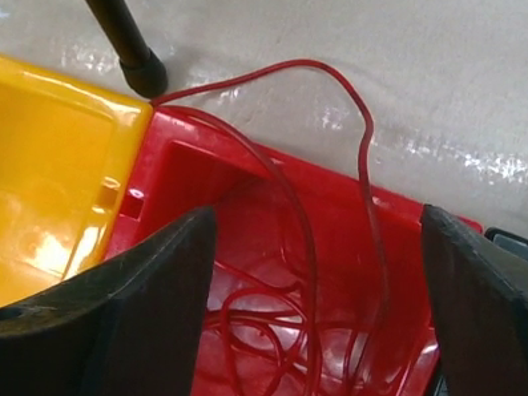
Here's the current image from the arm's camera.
**How far the fingers are from the yellow bin @ column 11, row 154 (centimetres)?**
18.7 cm

